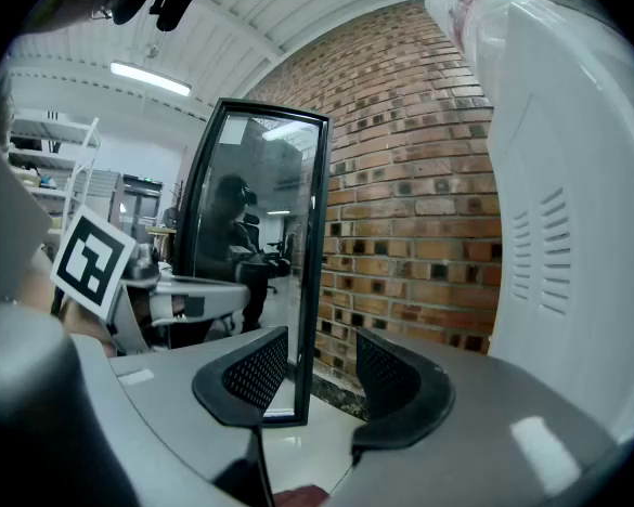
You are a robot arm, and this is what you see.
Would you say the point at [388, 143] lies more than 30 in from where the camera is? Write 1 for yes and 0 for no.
0
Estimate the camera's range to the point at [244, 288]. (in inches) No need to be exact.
About 7 in.
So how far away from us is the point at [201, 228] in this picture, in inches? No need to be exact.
Maybe 15 in.
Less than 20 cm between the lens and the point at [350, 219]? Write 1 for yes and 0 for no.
0
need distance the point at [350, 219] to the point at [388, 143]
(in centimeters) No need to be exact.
About 30 cm, straight-line.
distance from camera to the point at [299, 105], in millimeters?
It's roughly 757 mm from the lens.
